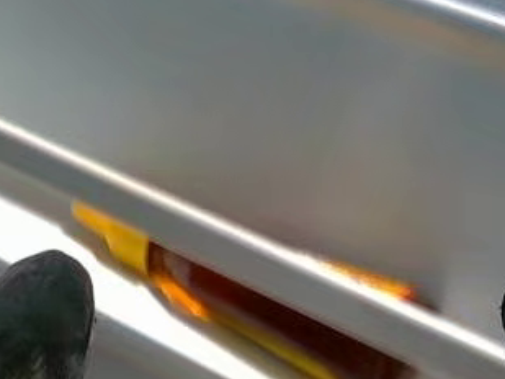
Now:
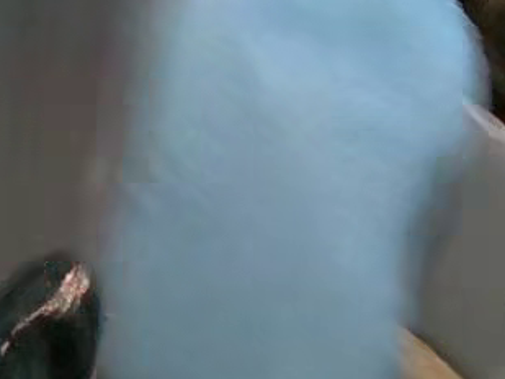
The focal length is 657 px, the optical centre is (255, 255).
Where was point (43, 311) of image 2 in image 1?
on the gripper
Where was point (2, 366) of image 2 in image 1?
on the gripper
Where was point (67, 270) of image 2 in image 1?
on the gripper
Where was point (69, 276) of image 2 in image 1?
on the gripper
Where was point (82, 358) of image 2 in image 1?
on the gripper
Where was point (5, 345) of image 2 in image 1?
on the gripper
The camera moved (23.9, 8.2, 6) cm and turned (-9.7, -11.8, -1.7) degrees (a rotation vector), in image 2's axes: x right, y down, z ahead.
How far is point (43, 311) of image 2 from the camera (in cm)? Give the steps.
Match in image 1: it moves with the camera, so can't triangulate
Estimated depth ≈ 7.5 cm
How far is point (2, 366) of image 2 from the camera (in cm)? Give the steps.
Match in image 1: it moves with the camera, so can't triangulate
Estimated depth ≈ 7.0 cm
